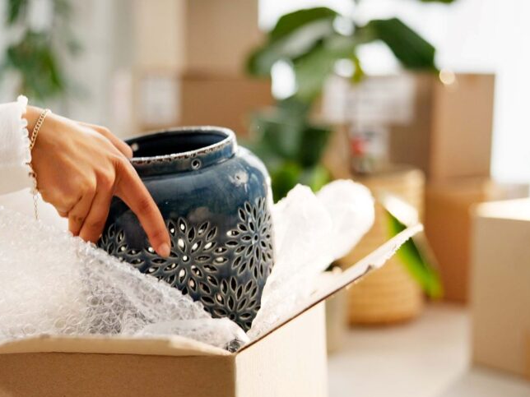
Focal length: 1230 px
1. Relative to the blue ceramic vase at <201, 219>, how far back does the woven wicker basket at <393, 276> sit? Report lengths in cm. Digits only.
134.6
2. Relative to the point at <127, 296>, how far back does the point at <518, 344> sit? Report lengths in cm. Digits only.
106.0
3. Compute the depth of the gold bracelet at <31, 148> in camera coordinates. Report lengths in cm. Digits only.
104.8
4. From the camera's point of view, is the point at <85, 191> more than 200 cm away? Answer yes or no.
no
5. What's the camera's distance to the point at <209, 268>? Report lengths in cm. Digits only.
106.0
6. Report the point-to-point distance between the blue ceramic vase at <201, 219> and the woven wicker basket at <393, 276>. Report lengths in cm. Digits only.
142.8
